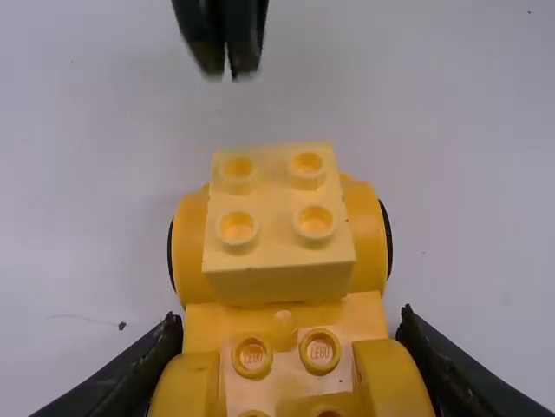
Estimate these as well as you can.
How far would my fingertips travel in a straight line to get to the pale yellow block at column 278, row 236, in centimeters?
The pale yellow block at column 278, row 236 is 3.6 cm away.
